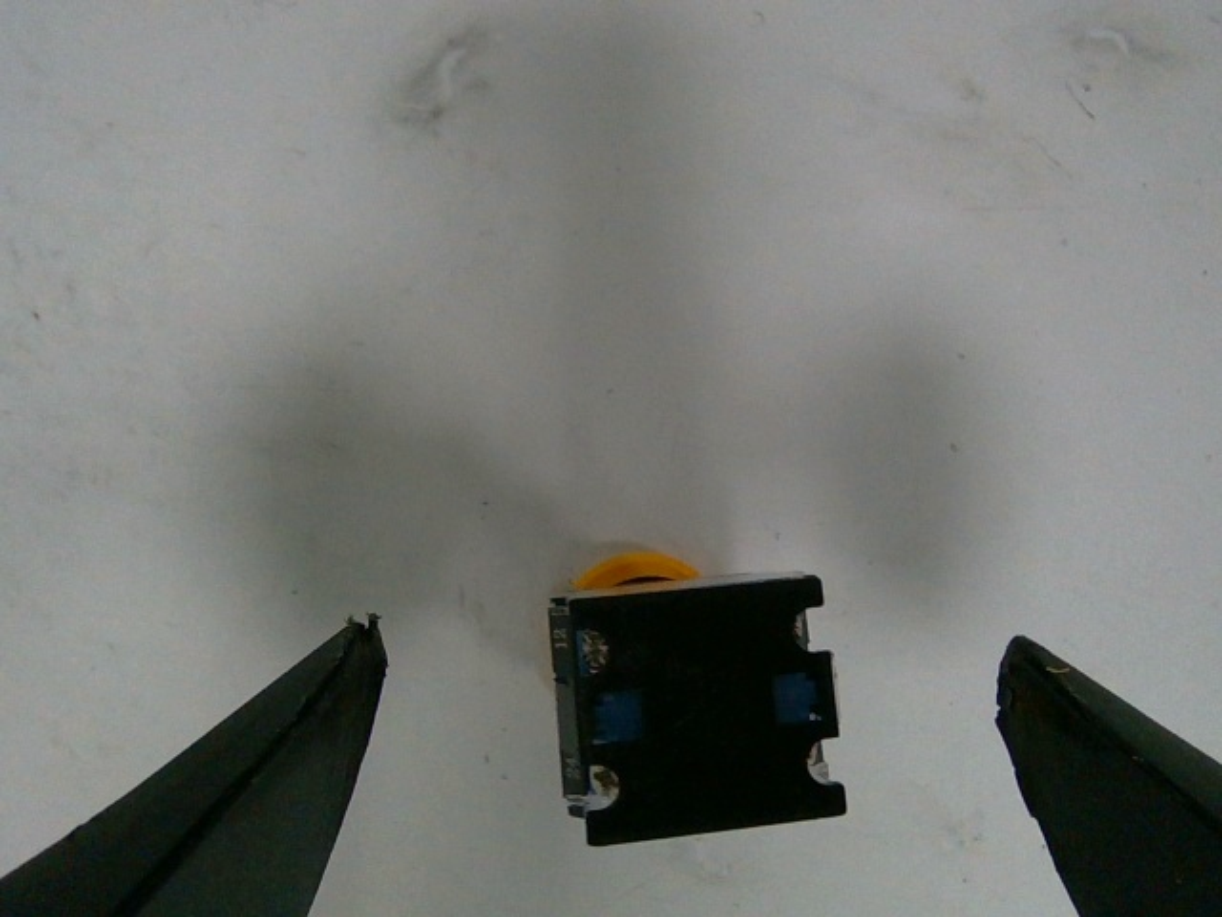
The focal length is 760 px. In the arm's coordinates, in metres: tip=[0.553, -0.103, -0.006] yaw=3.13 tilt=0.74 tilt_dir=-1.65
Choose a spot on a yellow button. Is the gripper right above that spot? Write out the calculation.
Yellow button: pixel (636, 568)
Spot straight below the gripper: (673, 629)
Gap right in the image ~ 0.001 m
Gap up in the image ~ 0.013 m
Image right, in the arm's axes = (cos(yaw), sin(yaw)) = (cos(3.13), sin(3.13)) = (-1.000, 0.012)
Image up, in the arm's axes = (-sin(yaw), cos(yaw)) = (-0.012, -1.000)
Move = gap right * image right + gap up * image up = 0.001 * (-1.000, 0.012) + 0.013 * (-0.012, -1.000) = (-0.001, -0.013) m
New position = tip + move = (0.553, -0.103) + (-0.001, -0.013) = (0.552, -0.116) m
Length of the move = sqrt((-0.001)**2 + (-0.013)**2) = 0.013 m
Lined up (within 0.02 m)? 0.013 < 0.02, so yes
